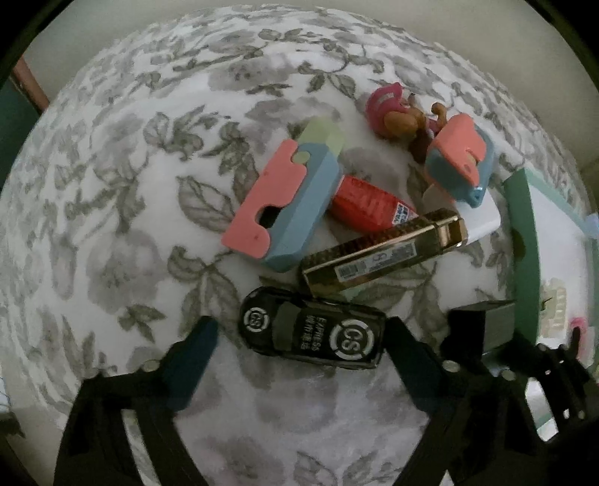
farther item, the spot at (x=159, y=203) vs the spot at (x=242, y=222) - the spot at (x=159, y=203)
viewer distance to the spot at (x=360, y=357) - 8.9 centimeters
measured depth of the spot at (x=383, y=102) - 11.6 centimeters
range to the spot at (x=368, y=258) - 9.7 centimeters
